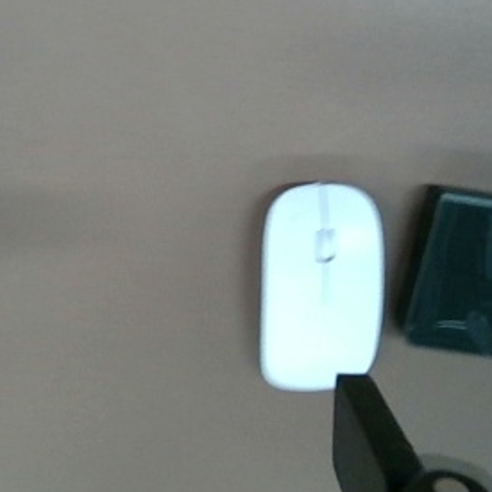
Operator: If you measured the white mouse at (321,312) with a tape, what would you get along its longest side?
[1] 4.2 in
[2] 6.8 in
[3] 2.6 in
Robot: [1]
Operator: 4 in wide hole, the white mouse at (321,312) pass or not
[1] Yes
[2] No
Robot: [1]
